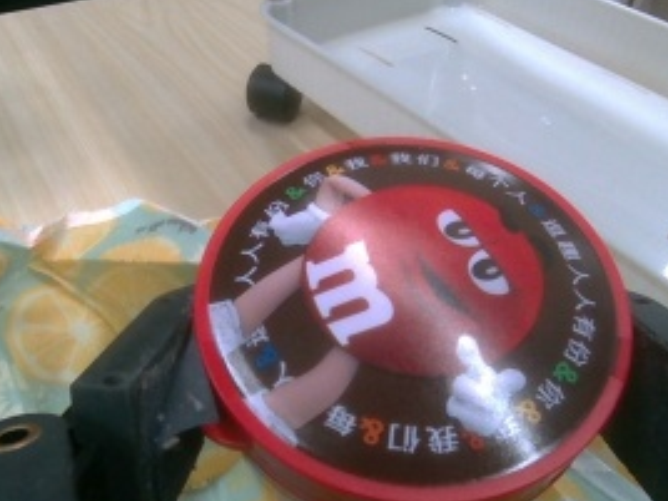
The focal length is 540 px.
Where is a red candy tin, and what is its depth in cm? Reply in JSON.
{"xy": [412, 320], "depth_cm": 7.8}
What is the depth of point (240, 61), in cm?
43.7
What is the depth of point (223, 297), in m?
0.08
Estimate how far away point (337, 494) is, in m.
0.07
